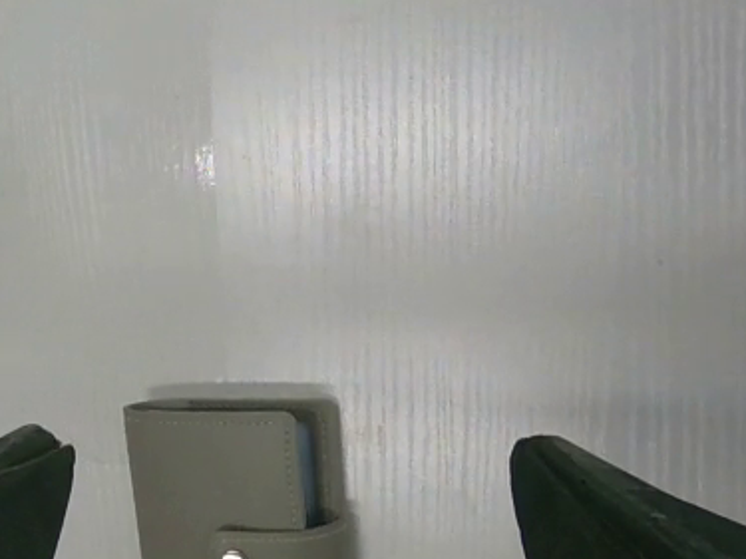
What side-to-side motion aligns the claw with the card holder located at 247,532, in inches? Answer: Around 0.7 inches to the left.
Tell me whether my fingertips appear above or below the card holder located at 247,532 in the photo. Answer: In the photo, the fingertips are above the card holder located at 247,532.
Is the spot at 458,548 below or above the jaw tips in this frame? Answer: The spot at 458,548 appears below the jaw tips in the frame.
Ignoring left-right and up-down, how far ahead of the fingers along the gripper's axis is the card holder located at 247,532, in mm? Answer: It's 47 millimeters.
